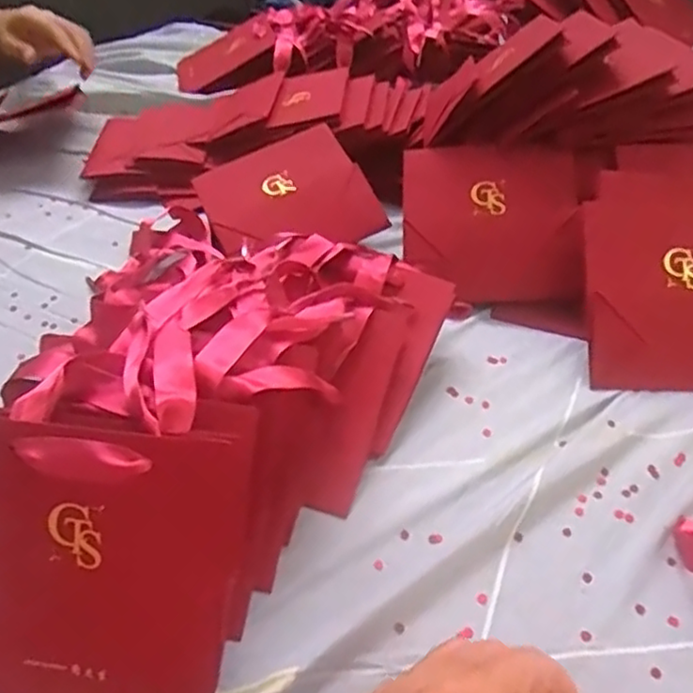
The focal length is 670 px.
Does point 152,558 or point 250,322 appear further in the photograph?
point 250,322

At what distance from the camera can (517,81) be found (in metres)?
0.554

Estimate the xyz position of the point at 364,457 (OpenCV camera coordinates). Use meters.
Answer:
(0.011, 0.069, 0.418)

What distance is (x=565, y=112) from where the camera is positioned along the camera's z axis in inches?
21.56

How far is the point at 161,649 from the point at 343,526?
12.2 cm

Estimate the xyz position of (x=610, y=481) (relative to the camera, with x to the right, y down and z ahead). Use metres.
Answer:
(0.165, 0.084, 0.417)

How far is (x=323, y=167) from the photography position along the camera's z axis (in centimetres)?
62.1

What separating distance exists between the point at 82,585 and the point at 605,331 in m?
0.375

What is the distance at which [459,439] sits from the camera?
17.37 inches

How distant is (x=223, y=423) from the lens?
13.14 inches

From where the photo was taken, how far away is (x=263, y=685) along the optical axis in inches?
12.67

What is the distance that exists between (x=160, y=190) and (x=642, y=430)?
50.3 centimetres

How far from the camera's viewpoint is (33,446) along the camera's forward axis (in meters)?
0.306

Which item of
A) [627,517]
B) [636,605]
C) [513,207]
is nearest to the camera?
[636,605]

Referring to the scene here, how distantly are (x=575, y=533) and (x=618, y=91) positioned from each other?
35.6cm

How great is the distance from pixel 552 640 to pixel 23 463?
27.4 centimetres

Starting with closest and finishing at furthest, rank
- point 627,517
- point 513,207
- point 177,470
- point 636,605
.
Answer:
1. point 177,470
2. point 636,605
3. point 627,517
4. point 513,207

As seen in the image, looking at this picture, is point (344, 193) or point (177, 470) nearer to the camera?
point (177, 470)

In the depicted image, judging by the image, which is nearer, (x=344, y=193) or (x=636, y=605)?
(x=636, y=605)

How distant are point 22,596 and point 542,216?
0.451 metres

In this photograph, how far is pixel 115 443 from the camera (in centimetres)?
30.7

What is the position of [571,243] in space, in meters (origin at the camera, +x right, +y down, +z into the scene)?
(0.175, -0.080, 0.523)

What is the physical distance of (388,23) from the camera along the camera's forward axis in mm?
897
